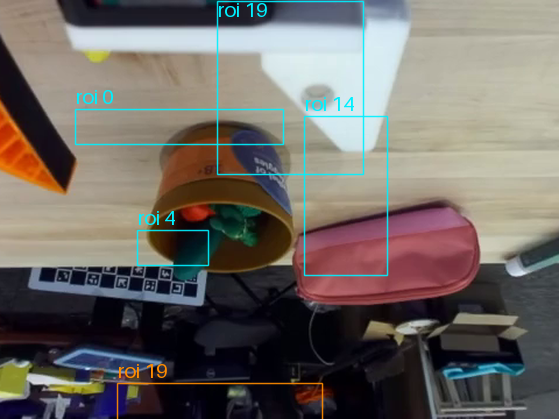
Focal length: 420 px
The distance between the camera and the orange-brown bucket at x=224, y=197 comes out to 355mm.
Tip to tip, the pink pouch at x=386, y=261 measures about 233mm.
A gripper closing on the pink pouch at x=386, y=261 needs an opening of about 109mm.
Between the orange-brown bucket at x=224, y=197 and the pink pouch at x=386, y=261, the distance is 272mm.
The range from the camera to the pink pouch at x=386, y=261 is 536mm.
